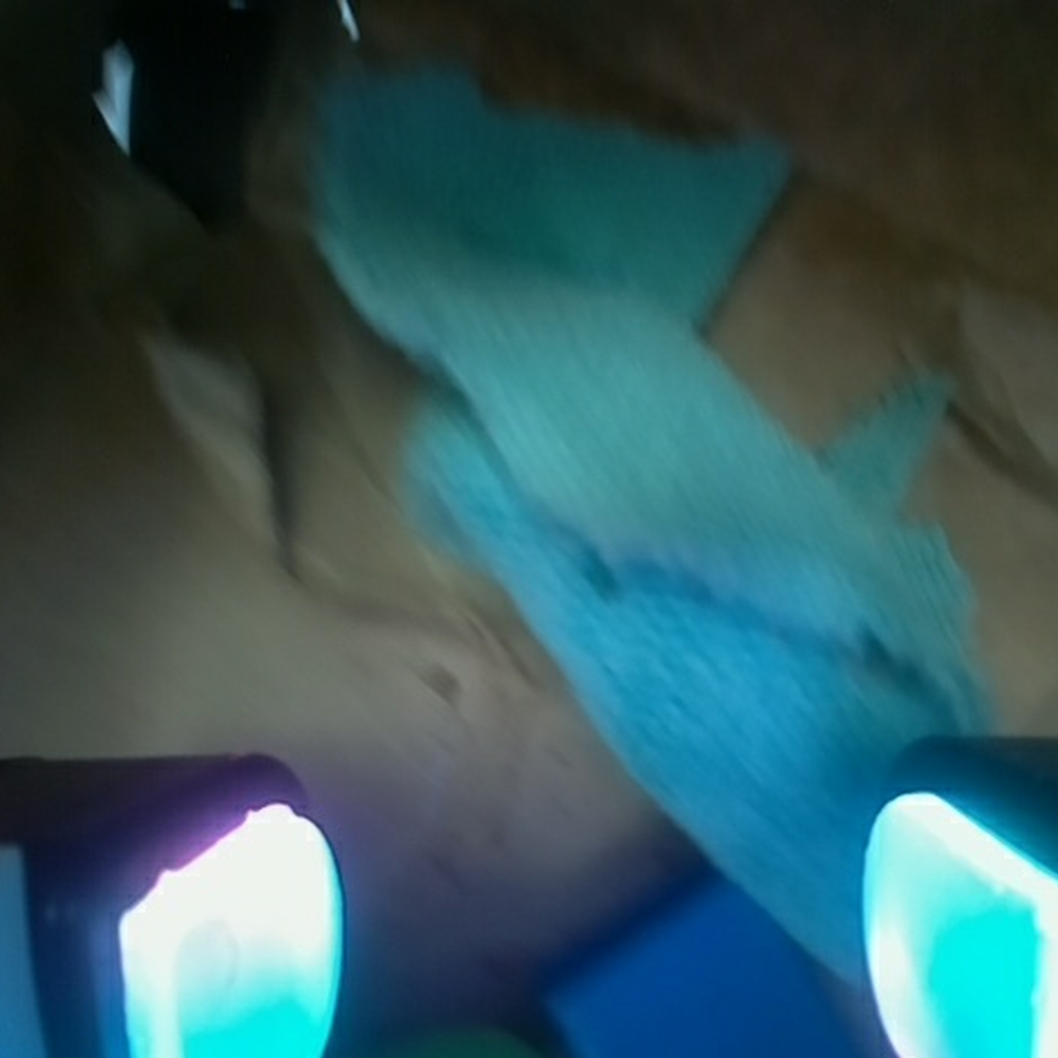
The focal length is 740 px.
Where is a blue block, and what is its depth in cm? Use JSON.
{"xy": [678, 985], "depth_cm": 9.0}
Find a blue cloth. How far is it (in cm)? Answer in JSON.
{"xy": [656, 560], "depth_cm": 7.7}
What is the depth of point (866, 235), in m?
0.110
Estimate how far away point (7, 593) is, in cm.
10.0
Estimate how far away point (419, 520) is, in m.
0.100
